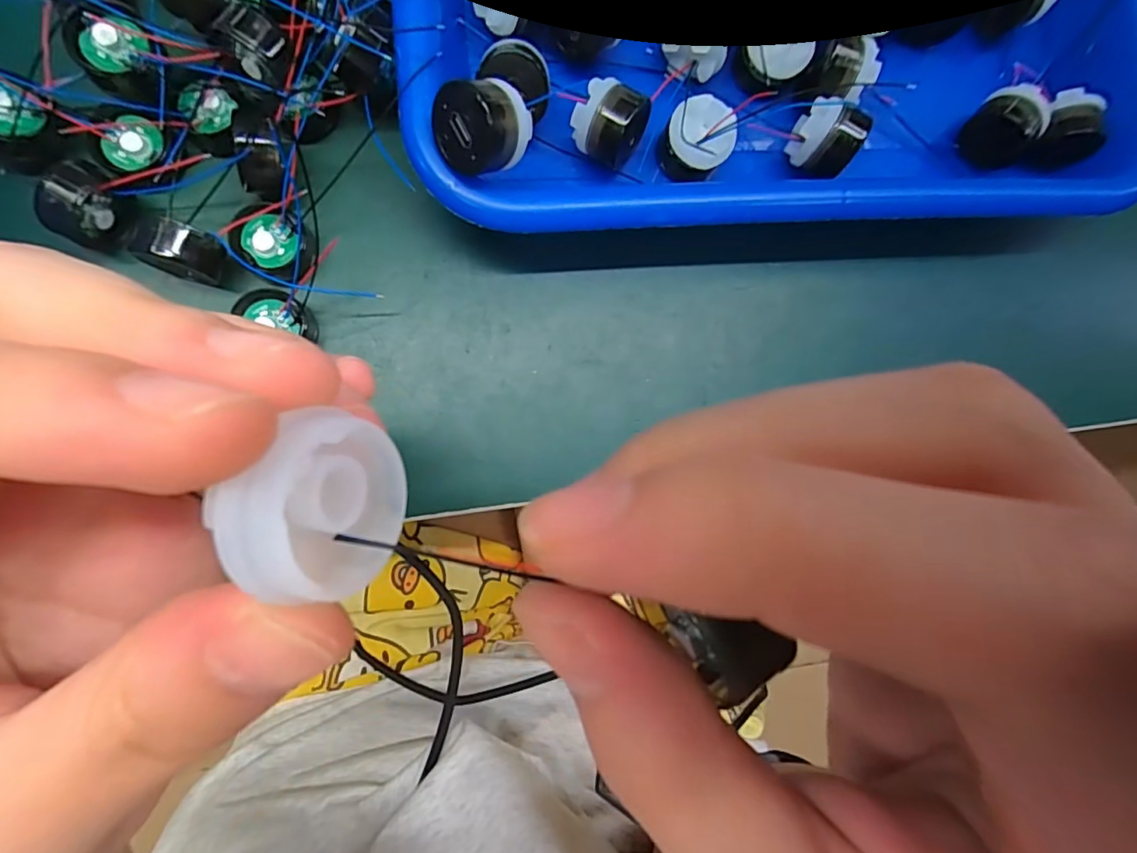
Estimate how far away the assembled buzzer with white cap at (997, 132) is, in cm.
18.9
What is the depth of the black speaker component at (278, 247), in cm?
16.1
